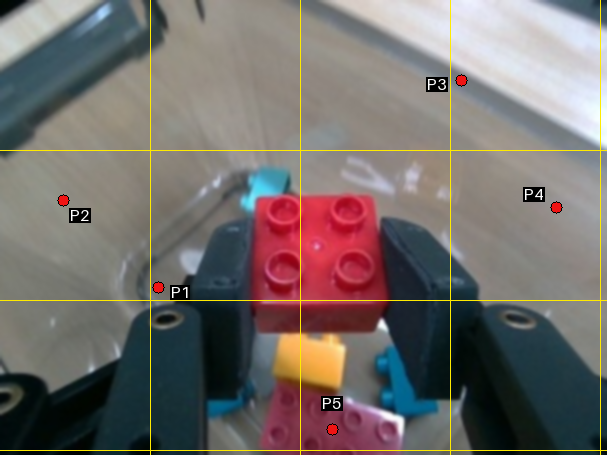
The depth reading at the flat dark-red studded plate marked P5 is 193 mm.
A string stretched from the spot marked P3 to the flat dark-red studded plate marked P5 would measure 158 mm.
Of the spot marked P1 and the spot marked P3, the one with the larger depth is the spot marked P1.
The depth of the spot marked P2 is 202 mm.
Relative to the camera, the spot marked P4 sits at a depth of 139 mm.
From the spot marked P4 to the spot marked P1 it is 207 mm.
